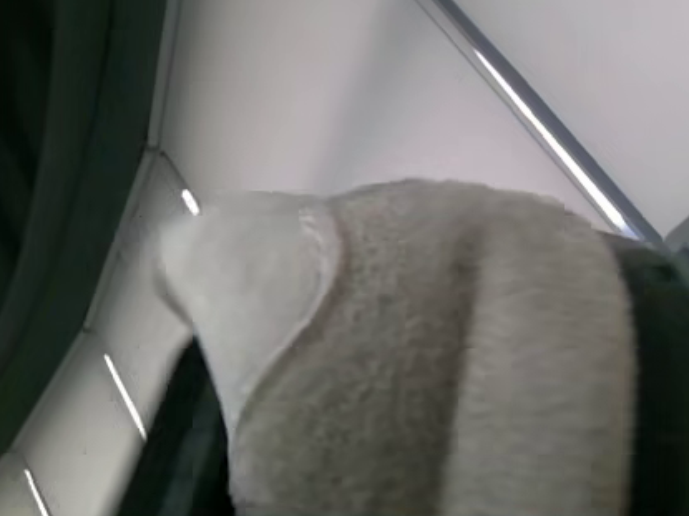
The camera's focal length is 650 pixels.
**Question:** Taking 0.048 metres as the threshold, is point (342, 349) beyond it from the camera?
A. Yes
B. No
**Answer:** A

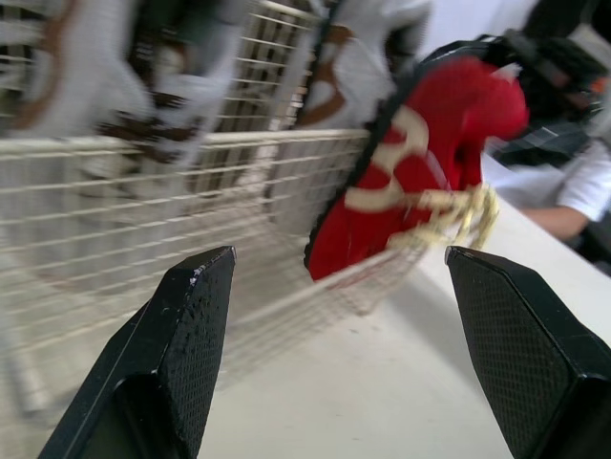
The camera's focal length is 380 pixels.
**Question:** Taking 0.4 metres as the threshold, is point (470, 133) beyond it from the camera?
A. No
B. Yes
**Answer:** A

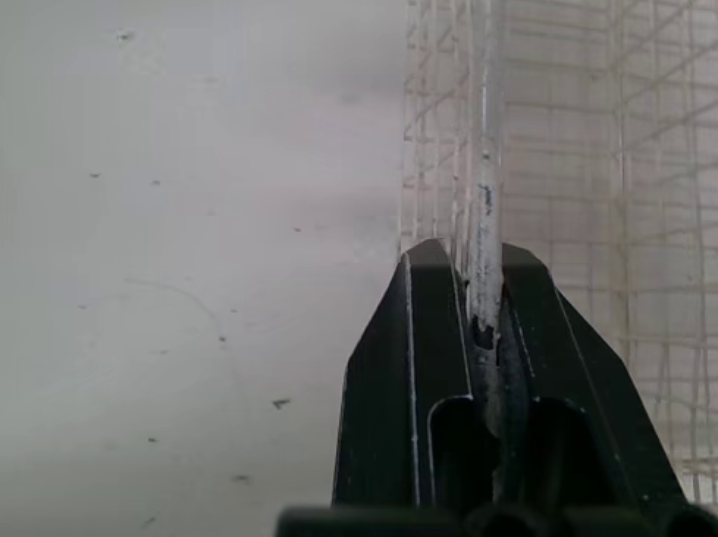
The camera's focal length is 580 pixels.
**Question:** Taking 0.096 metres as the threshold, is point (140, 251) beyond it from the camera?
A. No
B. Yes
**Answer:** B

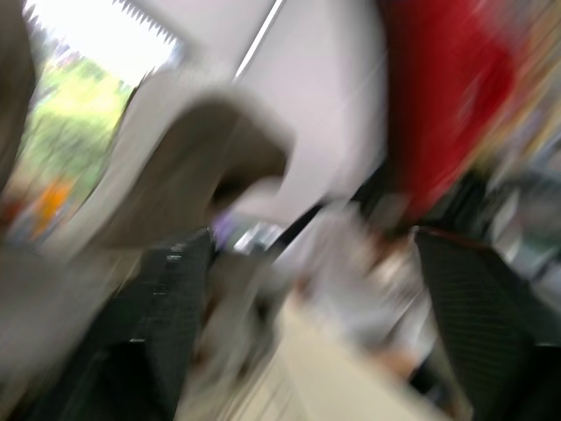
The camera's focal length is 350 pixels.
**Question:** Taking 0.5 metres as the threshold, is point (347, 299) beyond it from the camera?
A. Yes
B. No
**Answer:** A

